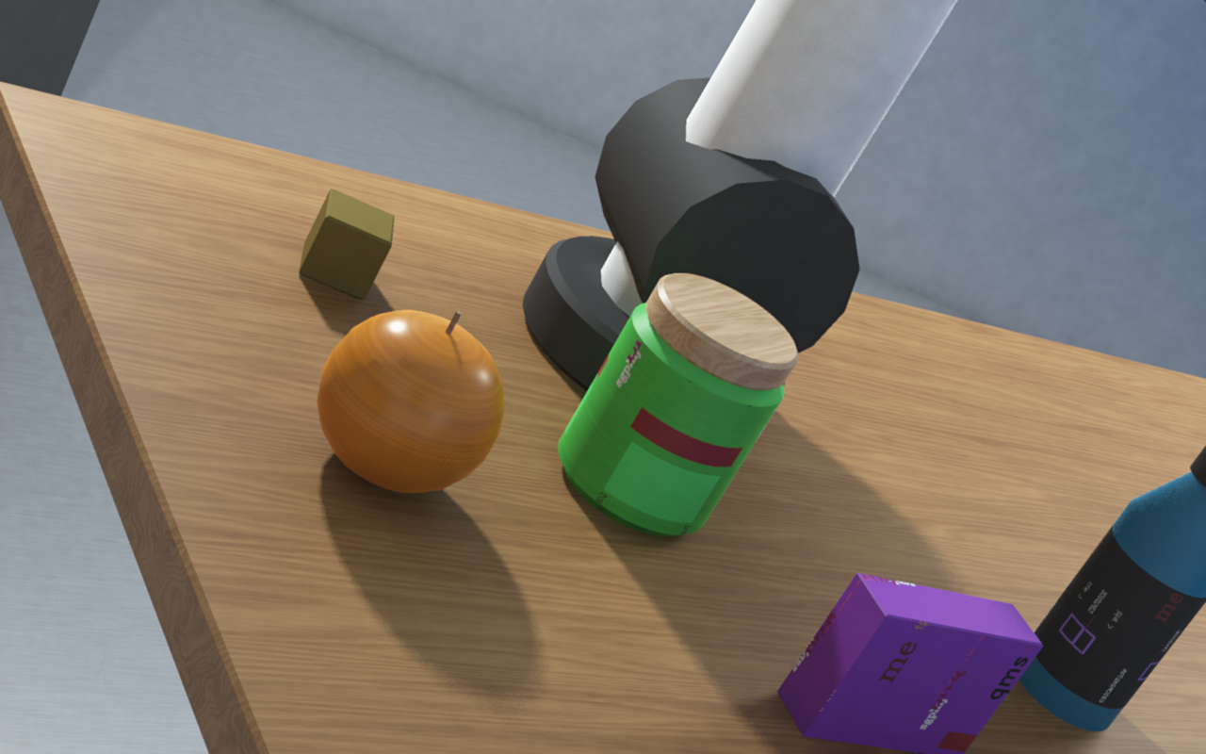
How far into the scene is the cube at (x=347, y=244), counting from the camera? Answer: 93.9 centimetres
I'd like to know the distance between the jar at (x=677, y=405) and the cube at (x=347, y=244). Answer: 18.7 centimetres
Is the point at (x=757, y=448) less than 70 centimetres from the camera? (yes/no) Answer: No
Check whether the distance from the camera to the point at (x=276, y=529) exceeds 200 centimetres. (yes/no) Answer: No
Is the point at (x=615, y=305) less than 40 centimetres away from where the picture was taken? (yes/no) Answer: No
depth of the point at (x=8, y=6) Answer: 276.5 centimetres
What depth does the camera see the jar at (x=677, y=405) at? Answer: 86.1 centimetres
